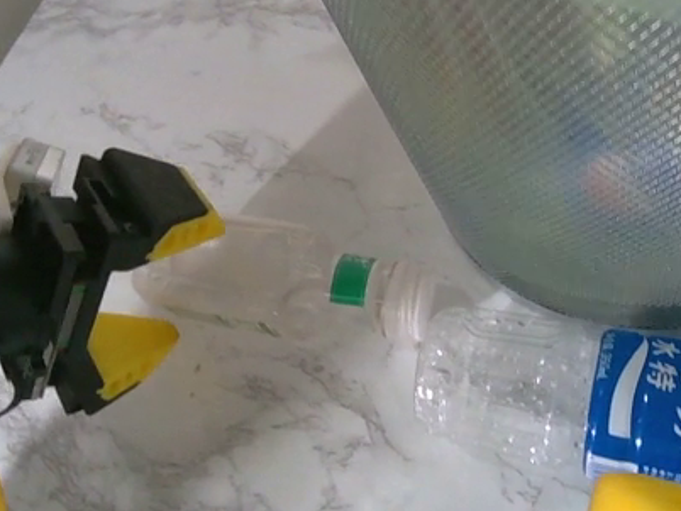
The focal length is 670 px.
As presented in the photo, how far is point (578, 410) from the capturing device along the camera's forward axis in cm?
27.1

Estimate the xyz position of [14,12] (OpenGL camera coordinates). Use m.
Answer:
(-0.351, 0.262, -0.690)

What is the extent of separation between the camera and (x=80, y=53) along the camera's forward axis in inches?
22.94

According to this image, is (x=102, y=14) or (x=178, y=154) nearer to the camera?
(x=178, y=154)

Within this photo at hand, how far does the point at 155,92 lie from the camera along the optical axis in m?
0.53

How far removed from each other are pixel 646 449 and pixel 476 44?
17.7 centimetres

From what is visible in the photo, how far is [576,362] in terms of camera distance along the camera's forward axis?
0.910ft

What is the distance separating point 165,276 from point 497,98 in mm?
264

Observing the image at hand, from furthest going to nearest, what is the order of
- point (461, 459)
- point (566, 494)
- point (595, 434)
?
1. point (461, 459)
2. point (566, 494)
3. point (595, 434)

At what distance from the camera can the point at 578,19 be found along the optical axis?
0.14m

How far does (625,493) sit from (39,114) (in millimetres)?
584

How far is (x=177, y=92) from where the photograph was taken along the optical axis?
0.52 metres

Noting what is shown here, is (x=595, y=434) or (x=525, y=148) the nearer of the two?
(x=525, y=148)

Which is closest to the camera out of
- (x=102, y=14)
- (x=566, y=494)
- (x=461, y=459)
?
(x=566, y=494)

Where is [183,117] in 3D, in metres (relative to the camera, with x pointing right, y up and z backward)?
(-0.120, 0.106, -0.502)

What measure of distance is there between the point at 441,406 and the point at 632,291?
0.299 ft

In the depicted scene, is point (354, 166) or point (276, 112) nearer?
point (354, 166)

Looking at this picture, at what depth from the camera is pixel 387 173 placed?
0.42m

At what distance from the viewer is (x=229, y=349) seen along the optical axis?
15.78 inches

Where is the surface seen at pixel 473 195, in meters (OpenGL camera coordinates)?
(0.050, 0.023, -0.258)

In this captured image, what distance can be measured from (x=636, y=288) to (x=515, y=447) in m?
0.08

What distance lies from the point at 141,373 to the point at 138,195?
0.380ft

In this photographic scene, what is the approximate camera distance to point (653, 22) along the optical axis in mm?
135
